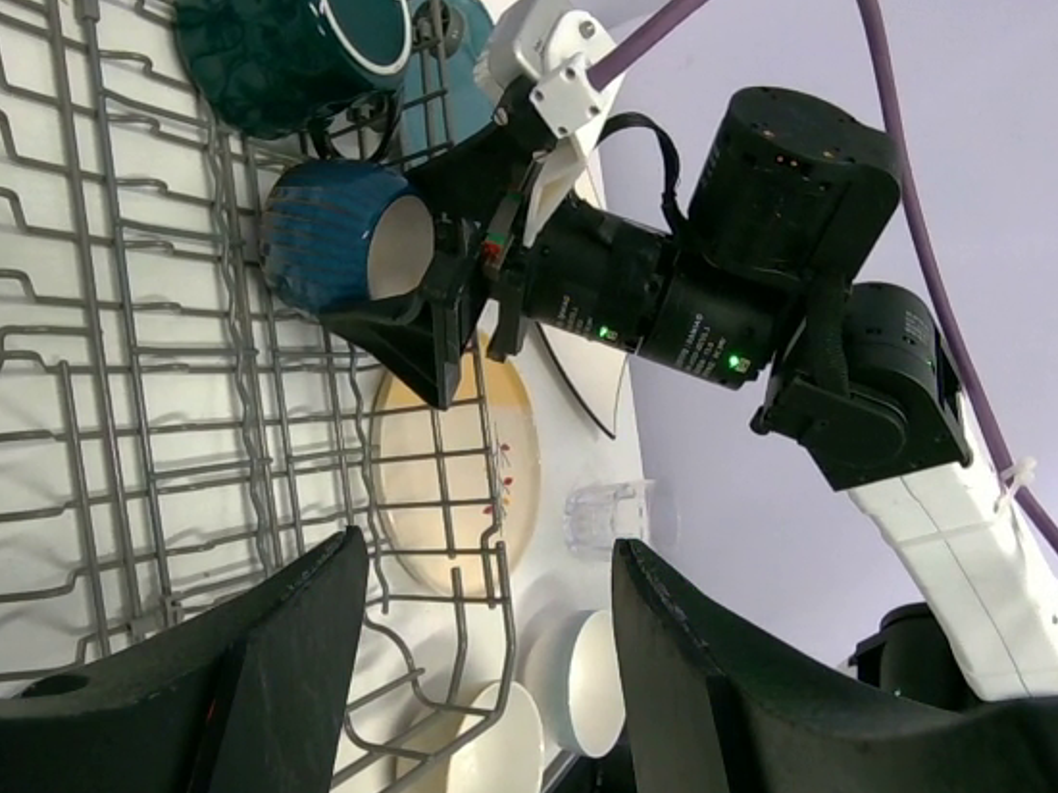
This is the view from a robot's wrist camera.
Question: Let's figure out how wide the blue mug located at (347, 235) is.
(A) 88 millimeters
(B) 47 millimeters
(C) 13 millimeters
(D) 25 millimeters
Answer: A

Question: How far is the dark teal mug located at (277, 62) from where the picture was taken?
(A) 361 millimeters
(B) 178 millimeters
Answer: A

